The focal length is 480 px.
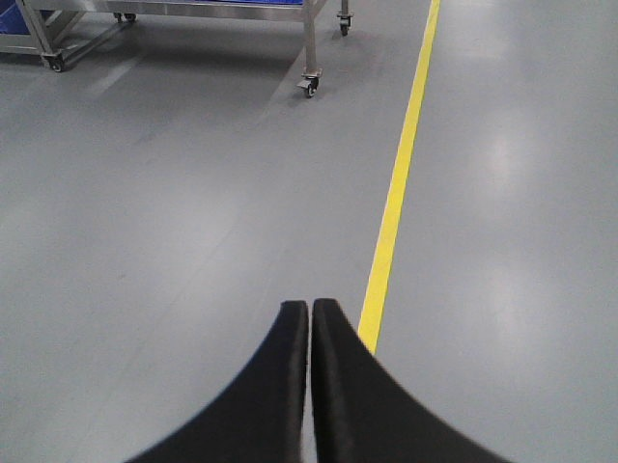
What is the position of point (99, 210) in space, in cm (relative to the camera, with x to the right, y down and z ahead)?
(-73.9, -1.6, 169.6)

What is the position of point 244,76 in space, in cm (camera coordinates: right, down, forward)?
(-32.3, -69.9, 240.6)

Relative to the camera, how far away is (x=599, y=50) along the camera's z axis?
2.424m

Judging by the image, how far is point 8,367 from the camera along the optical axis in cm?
124.8

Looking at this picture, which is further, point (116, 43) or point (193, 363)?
point (116, 43)

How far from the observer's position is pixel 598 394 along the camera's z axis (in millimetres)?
1113

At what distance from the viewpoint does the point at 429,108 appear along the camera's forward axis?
2089 mm

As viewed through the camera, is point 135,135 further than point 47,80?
No

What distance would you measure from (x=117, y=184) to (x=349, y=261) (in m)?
0.945

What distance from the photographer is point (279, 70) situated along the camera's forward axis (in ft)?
8.006

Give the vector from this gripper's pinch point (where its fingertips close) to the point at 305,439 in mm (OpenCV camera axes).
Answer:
(-8, 472, 953)

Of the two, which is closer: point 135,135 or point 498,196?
point 498,196

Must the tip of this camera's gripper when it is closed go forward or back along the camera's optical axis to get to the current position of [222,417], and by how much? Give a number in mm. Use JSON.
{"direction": "back", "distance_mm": 51}

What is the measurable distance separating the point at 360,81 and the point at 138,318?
1.530 metres

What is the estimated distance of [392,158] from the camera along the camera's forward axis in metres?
1.830

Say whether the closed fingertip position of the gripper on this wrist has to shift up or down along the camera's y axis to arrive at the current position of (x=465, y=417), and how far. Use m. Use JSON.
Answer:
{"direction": "down", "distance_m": 0.429}

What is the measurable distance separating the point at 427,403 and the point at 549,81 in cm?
173.0

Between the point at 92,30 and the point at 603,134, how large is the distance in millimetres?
2808

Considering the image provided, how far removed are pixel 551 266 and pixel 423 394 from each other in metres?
0.582

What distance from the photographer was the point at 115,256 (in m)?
1.525

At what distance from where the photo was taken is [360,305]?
1.333 metres

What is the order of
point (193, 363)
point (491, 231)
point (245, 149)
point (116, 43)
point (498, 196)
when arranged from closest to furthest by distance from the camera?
point (193, 363)
point (491, 231)
point (498, 196)
point (245, 149)
point (116, 43)

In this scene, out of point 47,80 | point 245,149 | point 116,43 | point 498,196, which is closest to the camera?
point 498,196

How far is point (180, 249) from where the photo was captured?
153.1cm

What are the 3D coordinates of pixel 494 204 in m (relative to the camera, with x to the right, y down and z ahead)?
(0.624, -0.035, 1.610)

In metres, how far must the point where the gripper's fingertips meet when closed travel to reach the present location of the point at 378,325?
1.206

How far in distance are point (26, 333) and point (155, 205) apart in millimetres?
568
